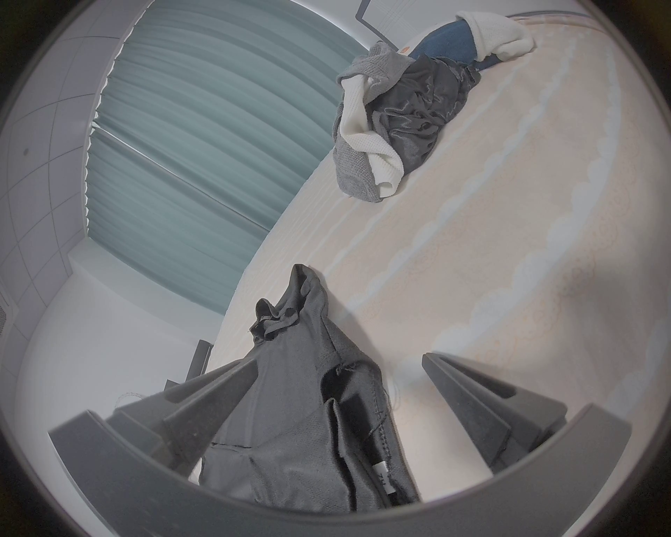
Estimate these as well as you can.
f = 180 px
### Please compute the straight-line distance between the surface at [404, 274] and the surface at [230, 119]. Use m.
Roughly 1.668 meters in a straight line.

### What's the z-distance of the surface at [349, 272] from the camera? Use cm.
19.6 centimeters, roughly.

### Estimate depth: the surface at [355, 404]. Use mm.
It's roughly 107 millimeters from the lens.

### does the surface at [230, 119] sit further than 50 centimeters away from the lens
yes

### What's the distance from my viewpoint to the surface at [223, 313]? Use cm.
234.8 centimeters, roughly.

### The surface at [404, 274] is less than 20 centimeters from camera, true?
yes

